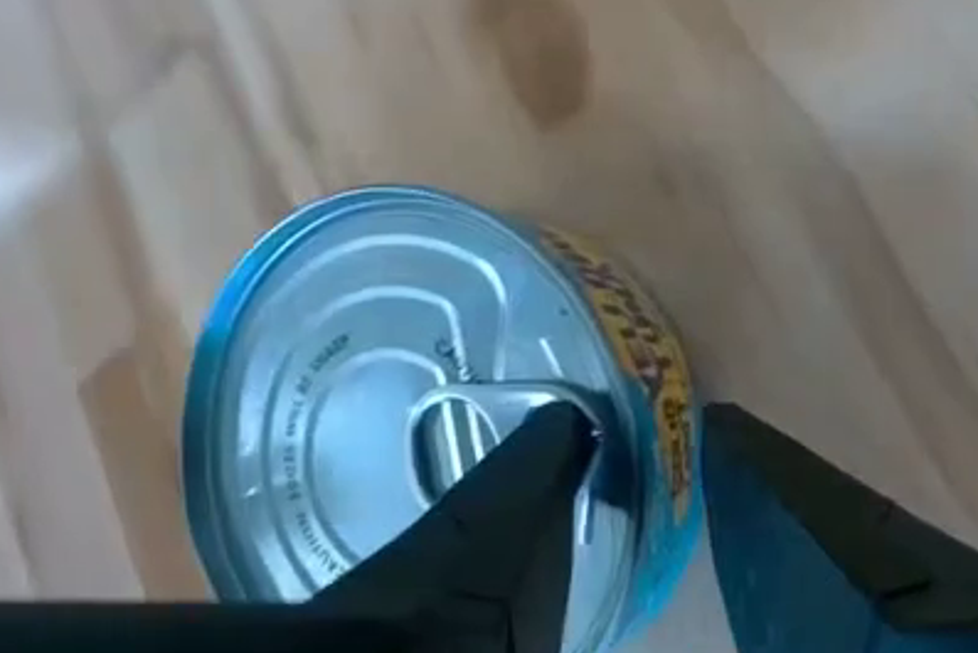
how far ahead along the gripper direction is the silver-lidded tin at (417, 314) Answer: 6 mm
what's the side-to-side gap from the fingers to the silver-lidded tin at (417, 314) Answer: left by 32 mm
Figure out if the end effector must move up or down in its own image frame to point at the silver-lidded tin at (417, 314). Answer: up
